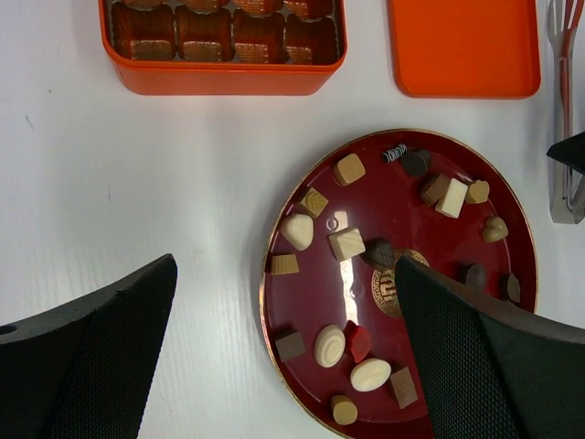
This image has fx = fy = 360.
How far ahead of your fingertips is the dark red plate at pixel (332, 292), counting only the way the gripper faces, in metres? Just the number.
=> 0.084
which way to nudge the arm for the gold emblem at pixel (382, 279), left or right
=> right
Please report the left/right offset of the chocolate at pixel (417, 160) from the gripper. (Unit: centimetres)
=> right: 12.6
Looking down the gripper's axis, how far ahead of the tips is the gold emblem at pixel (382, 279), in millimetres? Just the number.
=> 101
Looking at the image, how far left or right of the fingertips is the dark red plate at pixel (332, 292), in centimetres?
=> right: 4.1
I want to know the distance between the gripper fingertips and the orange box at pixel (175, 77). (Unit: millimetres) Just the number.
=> 195
